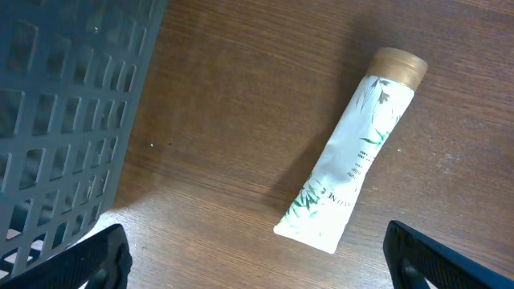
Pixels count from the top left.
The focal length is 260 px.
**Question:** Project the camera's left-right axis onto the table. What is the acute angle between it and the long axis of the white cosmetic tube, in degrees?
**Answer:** 68 deg.

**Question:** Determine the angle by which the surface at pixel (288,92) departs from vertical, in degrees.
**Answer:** 90 deg.

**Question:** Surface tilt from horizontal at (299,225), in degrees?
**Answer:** 11 deg.

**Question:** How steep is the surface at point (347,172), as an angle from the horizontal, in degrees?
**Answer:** 30 deg.

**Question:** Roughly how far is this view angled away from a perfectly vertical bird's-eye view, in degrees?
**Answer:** 7 deg.

